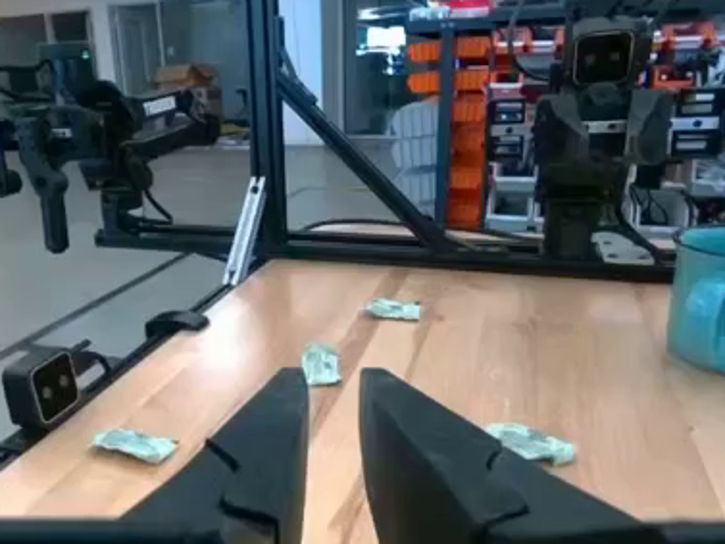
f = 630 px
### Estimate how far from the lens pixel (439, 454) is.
~74 millimeters

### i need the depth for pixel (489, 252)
~765 millimeters

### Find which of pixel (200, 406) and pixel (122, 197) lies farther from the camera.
pixel (122, 197)

